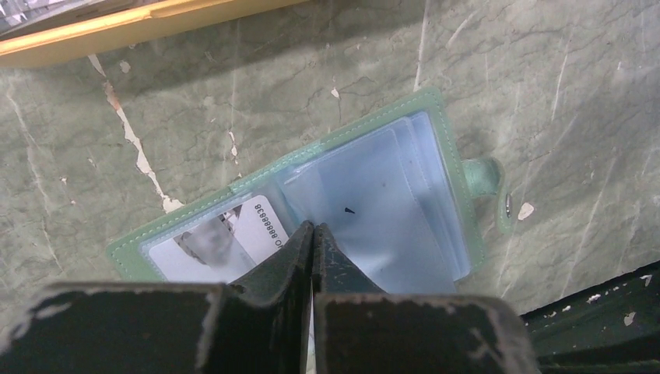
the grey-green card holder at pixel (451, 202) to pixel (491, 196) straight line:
25 mm
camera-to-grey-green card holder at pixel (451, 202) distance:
171 mm
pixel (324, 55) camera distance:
138 mm
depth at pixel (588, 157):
181 mm
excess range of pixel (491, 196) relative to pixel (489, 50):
25 mm
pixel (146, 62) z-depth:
126 mm
